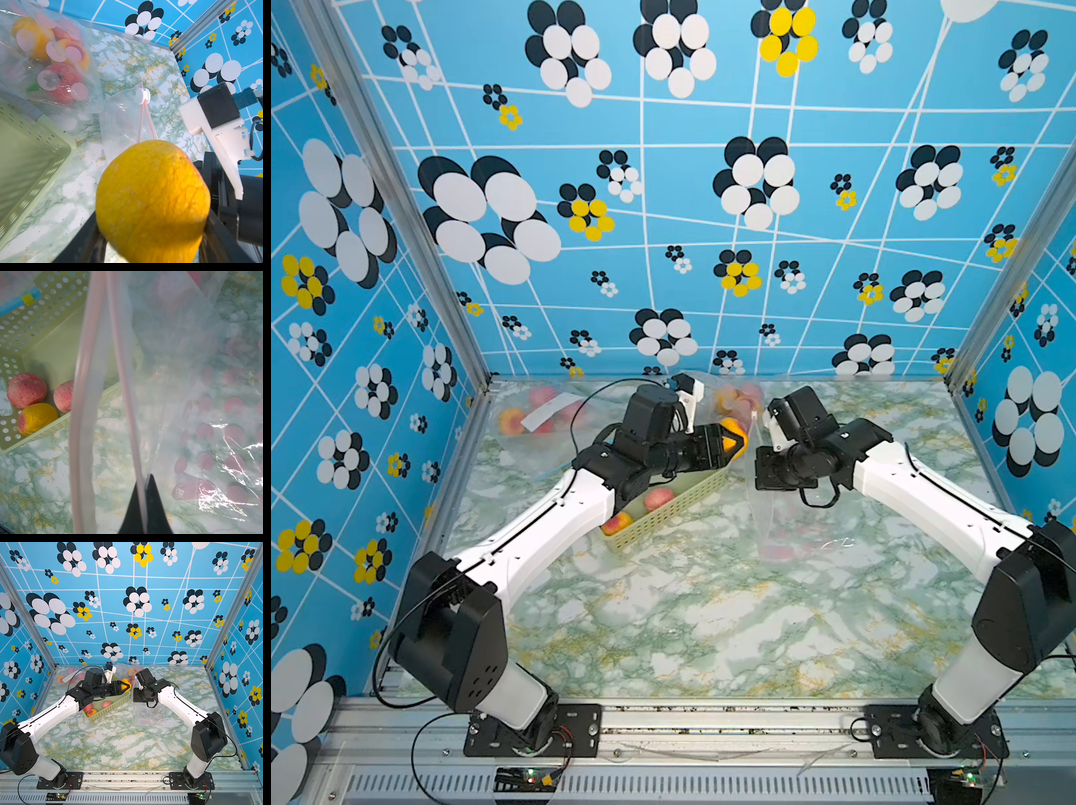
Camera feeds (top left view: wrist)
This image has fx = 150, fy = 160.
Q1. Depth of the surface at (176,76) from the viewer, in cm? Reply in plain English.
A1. The camera sees the surface at (176,76) at a depth of 64.0 centimeters.

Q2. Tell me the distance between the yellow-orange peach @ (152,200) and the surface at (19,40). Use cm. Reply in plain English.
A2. The distance separating the yellow-orange peach @ (152,200) and the surface at (19,40) is roughly 27.7 centimeters.

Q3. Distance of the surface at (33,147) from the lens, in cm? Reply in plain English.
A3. Seen from the camera, the surface at (33,147) lies at a depth of 28.3 centimeters.

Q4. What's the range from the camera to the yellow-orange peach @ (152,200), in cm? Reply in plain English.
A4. The range from the camera to the yellow-orange peach @ (152,200) is 6.9 centimeters.

